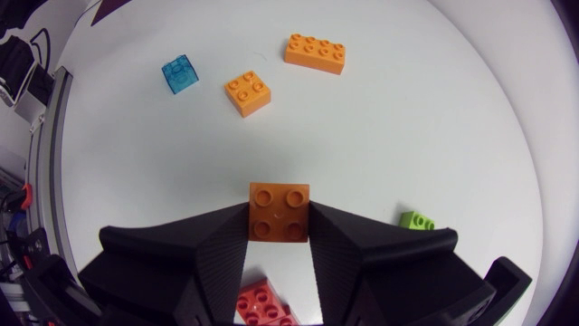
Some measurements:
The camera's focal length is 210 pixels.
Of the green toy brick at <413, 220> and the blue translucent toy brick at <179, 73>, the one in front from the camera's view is the green toy brick.
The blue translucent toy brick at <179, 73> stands 2 cm high.
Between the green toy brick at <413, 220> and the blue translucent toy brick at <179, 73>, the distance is 26 cm.
